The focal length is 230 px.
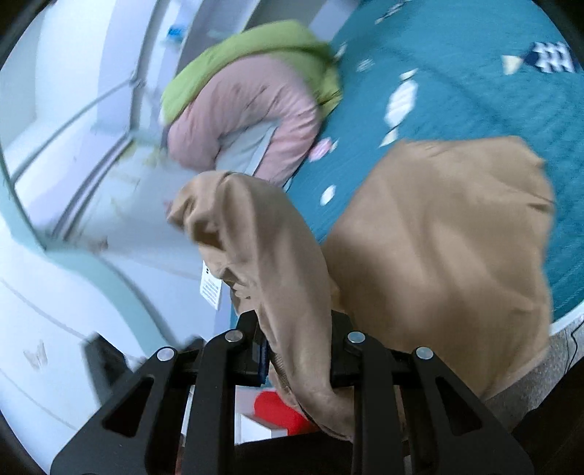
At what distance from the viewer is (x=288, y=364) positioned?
7.0 cm

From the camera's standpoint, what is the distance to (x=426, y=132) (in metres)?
0.247

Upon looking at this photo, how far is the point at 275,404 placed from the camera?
0.581m

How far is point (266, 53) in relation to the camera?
0.500m

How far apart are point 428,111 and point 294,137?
400mm

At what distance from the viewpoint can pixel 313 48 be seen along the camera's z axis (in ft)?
1.719

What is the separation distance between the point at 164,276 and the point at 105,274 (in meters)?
0.262

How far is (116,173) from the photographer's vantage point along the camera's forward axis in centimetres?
91.2

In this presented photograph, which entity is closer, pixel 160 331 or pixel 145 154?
pixel 160 331

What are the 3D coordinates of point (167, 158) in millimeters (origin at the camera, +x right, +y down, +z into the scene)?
(-753, -486, 1149)

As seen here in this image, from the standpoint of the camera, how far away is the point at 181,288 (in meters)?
0.826

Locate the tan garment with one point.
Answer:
[277,263]

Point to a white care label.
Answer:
(211,288)

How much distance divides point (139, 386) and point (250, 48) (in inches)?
30.53

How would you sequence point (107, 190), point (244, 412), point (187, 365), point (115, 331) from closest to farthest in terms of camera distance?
point (187, 365) → point (115, 331) → point (244, 412) → point (107, 190)

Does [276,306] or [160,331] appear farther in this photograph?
[160,331]

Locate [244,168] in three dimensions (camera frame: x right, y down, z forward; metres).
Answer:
(-0.154, -0.231, 0.702)

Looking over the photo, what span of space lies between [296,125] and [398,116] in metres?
0.312

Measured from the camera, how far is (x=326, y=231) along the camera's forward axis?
1.429 ft
